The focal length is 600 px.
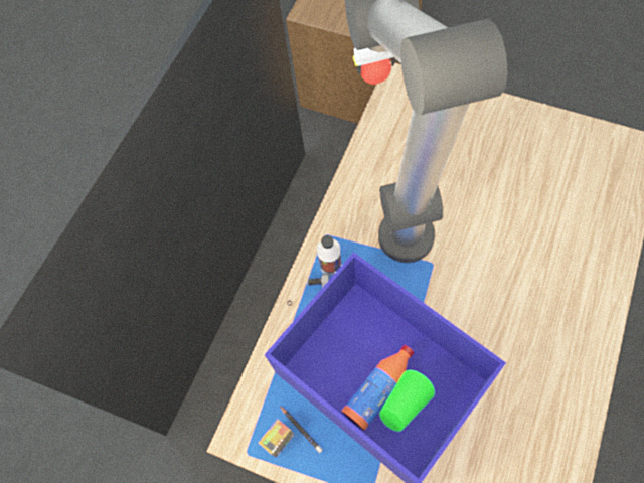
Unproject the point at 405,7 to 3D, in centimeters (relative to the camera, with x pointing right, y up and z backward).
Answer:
(13.9, 39.1, -99.1)

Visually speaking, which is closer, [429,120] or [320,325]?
[429,120]

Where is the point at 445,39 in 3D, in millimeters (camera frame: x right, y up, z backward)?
(165, 269, -791)

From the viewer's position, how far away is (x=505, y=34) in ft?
8.81

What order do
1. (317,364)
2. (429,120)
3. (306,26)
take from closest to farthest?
(429,120)
(317,364)
(306,26)

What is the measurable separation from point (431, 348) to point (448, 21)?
187.8cm

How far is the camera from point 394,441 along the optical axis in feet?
4.31

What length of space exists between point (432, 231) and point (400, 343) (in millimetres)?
292

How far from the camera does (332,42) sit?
2.15m

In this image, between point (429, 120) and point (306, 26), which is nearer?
point (429, 120)

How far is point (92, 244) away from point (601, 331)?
116.9 centimetres

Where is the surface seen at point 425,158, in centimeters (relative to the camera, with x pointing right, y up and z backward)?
(17.9, 14.4, -103.0)

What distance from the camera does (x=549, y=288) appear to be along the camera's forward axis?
144.0 centimetres

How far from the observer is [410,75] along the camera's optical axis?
84.3 cm

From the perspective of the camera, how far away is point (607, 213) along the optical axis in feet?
4.96

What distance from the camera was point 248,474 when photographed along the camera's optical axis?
1970mm

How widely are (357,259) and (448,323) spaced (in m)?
0.24

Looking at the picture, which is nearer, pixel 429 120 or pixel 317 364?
pixel 429 120

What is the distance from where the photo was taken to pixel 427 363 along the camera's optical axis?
1380 millimetres

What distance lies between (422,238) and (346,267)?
25.7 centimetres

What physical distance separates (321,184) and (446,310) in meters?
1.10

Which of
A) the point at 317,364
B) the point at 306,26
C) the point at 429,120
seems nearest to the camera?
the point at 429,120

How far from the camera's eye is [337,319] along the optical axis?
1.44m
